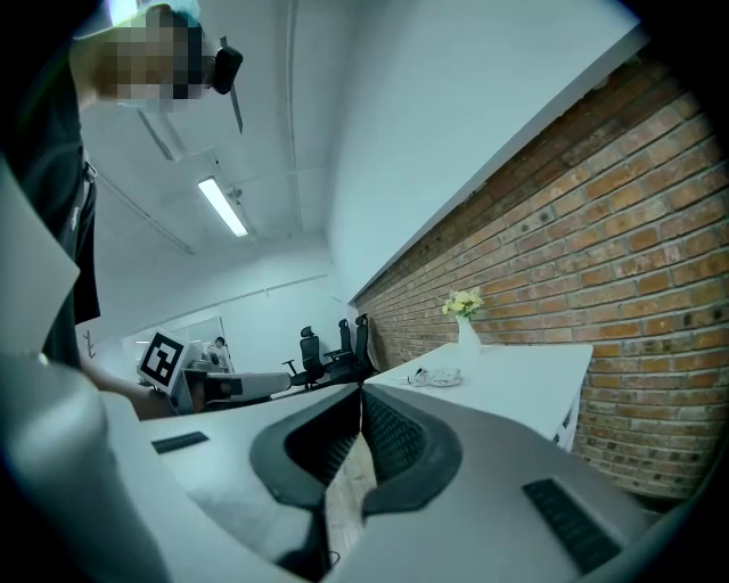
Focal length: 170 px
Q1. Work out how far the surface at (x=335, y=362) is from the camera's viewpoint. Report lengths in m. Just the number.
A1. 2.50

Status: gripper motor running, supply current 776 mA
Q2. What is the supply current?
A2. 776 mA

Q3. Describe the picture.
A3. A wide-angle view past dark gripper jaws shows a room with a brick wall, a white table holding a vase of flowers, black office chairs, and a person standing at the left.

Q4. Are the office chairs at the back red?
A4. No, the office chairs at the back are black.

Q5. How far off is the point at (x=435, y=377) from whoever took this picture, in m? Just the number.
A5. 0.55

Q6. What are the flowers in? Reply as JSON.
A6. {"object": "flowers", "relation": "in", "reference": "white vase"}

